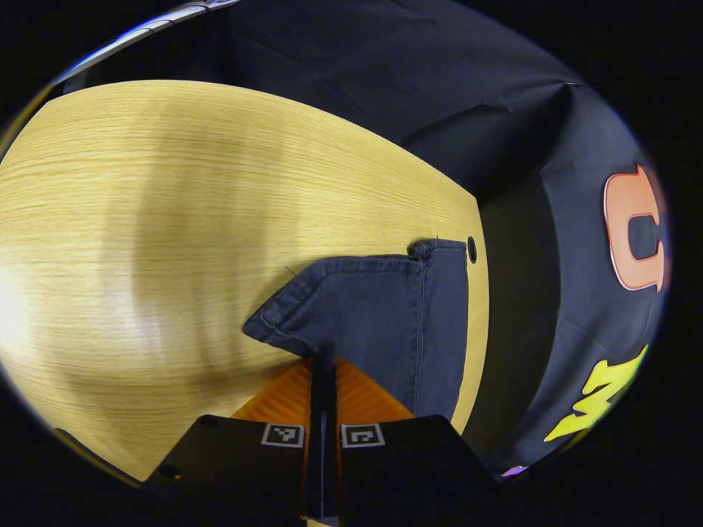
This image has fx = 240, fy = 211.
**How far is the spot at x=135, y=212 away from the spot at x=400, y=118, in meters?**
0.610 m

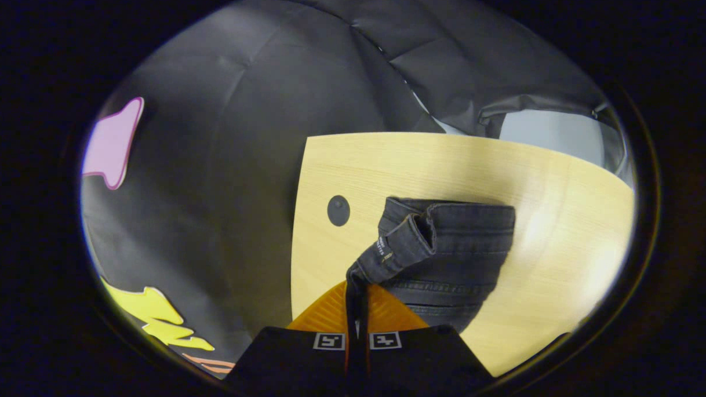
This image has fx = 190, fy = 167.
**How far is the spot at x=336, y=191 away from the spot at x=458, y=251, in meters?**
0.153 m

